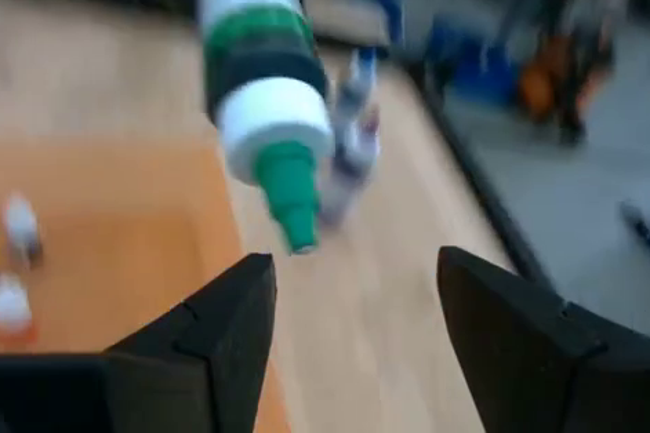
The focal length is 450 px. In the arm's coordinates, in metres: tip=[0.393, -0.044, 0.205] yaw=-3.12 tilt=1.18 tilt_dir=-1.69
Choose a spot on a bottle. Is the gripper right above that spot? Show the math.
Bottle: pixel (358, 150)
Spot straight below the gripper: below the picture
Error right in the picture ≈ 0.066 m
Error up in the picture ≈ 0.212 m
Picture right, in the arm's axes = (cos(yaw), sin(yaw)) = (cos(-3.12), sin(-3.12)) = (-1.000, -0.022)
Picture up, in the arm's axes = (-sin(yaw), cos(yaw)) = (0.022, -1.000)
Move = error right × picture right + error up × picture up = 0.066 × (-1.000, -0.022) + 0.212 × (0.022, -1.000) = (-0.061, -0.213) m
Target = tip + move = (0.393, -0.044) + (-0.061, -0.213) = (0.332, -0.257) m
Length of the move = √((-0.061)² + (-0.213)²) = 0.222 m
Lined up (within 0.02 m)? 0.222 ≥ 0.02, so no
